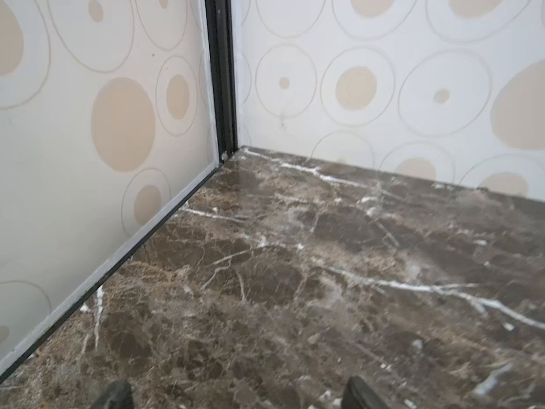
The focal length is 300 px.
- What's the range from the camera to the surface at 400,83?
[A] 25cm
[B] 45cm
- B
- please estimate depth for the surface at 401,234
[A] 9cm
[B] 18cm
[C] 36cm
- C
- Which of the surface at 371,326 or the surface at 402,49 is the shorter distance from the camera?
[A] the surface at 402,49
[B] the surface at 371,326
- B
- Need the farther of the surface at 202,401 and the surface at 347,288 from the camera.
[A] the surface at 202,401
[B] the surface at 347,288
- B
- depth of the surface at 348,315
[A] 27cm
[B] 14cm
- A
